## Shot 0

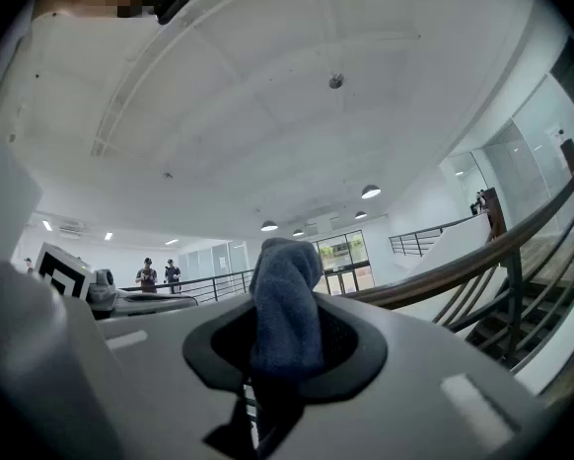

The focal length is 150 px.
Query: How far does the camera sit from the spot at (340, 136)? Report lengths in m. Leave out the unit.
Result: 2.96
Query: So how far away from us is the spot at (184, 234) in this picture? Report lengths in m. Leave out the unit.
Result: 3.39
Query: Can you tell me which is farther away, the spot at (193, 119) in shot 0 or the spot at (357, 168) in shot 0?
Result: spot at (357, 168) in shot 0
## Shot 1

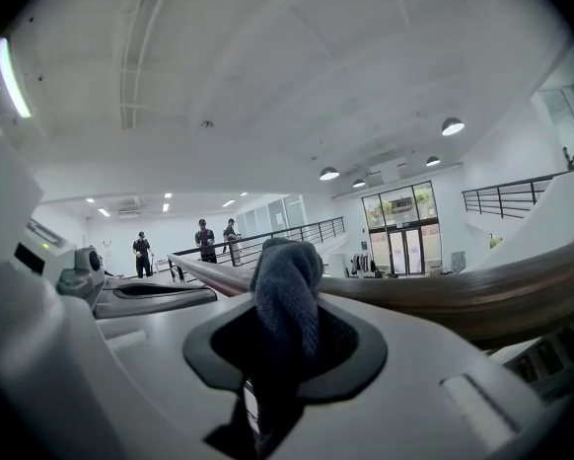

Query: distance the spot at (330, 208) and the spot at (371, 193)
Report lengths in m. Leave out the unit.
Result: 2.23
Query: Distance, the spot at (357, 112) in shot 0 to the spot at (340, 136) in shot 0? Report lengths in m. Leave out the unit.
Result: 0.70
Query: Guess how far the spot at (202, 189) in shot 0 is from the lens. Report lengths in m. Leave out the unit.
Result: 3.71
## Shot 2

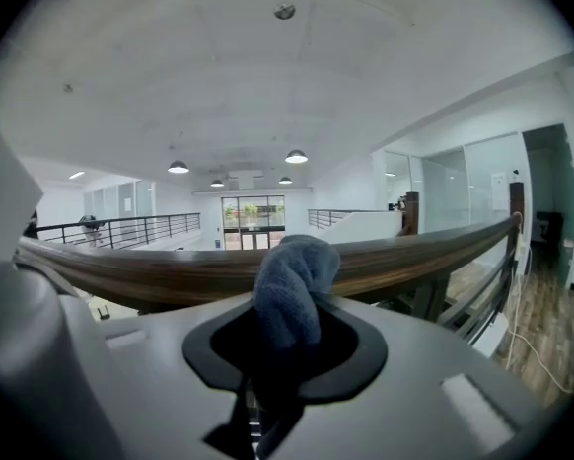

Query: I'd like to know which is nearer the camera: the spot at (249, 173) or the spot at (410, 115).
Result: spot at (410, 115)
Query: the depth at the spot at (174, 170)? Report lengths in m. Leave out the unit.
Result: 2.97
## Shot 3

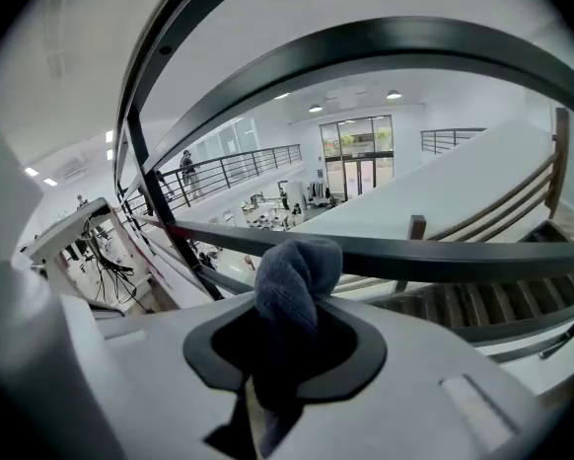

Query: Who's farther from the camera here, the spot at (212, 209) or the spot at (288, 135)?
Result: spot at (288, 135)
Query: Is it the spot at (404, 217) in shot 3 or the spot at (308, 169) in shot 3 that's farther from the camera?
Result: spot at (308, 169) in shot 3
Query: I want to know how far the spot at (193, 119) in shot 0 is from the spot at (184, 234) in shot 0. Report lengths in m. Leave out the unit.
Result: 2.69
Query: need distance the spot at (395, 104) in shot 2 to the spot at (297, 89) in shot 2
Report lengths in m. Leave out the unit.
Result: 1.98
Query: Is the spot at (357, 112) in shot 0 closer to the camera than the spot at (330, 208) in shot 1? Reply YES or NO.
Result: YES.
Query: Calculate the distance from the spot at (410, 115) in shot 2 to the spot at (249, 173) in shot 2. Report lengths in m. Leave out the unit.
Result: 5.52
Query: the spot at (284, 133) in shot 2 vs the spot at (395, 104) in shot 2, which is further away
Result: spot at (284, 133) in shot 2
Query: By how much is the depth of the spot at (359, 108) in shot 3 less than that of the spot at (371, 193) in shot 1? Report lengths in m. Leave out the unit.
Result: 1.89
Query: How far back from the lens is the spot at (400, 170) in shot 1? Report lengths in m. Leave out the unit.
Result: 5.05
